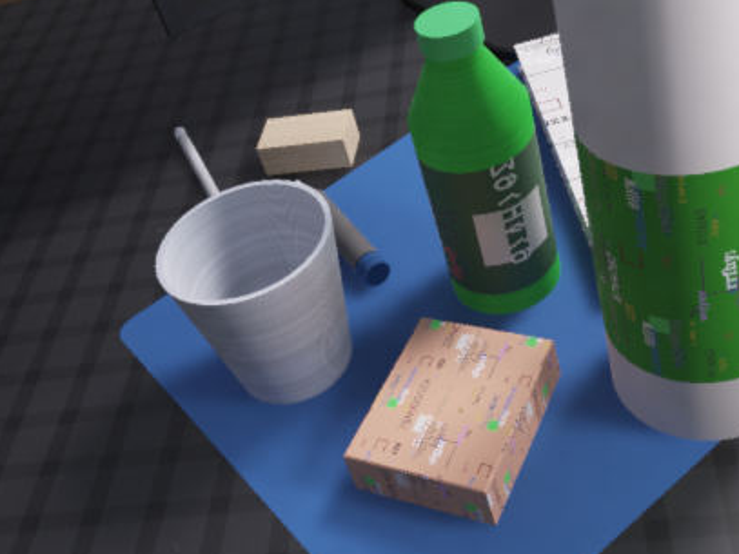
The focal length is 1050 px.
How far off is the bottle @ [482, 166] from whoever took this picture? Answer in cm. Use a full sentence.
The bottle @ [482, 166] appears at a camera distance of 49.4 centimetres.
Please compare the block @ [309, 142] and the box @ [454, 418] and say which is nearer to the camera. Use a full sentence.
Between the block @ [309, 142] and the box @ [454, 418], the lens is nearest to the box.
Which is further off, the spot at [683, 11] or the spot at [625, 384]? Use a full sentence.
Given the spot at [683, 11] and the spot at [625, 384], the farther one from the lens is the spot at [625, 384].
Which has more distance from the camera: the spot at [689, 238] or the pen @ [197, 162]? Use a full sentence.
As for the pen @ [197, 162] and the spot at [689, 238], the farther away is the pen @ [197, 162].
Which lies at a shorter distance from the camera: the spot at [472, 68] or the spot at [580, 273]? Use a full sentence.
Between the spot at [472, 68] and the spot at [580, 273], the one closer to the camera is the spot at [472, 68].
